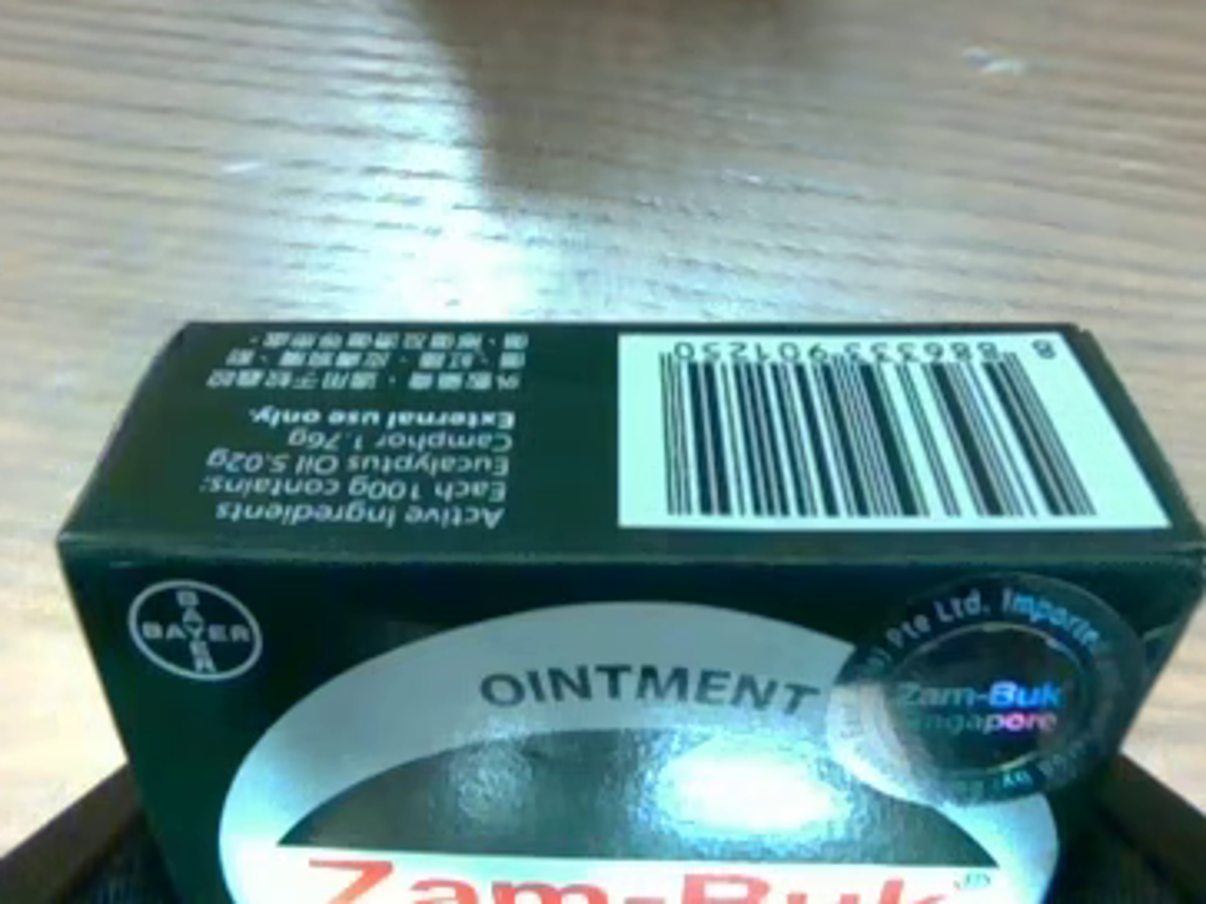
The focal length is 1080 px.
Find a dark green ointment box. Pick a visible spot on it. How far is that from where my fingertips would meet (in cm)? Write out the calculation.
Where the fingertips would meet: at (585, 754), depth ~ 9.5 cm
Dark green ointment box: at (636, 633), depth ~ 5.7 cm
Ahead = object depth - fingertip depth = 5.7 - 9.5 = -3.8 cm
Right of the fingertips ~ 0.3 cm
Down from the fingertips ~ -2.0 cm
Distance = sqrt(ahead**2 + right**2 + down**2) = sqrt((-3.8)**2 + 0.3**2 + (-2.0)**2) = 4.3 cm
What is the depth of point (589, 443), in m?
0.062
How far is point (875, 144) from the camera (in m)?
0.158
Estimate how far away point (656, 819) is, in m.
0.065
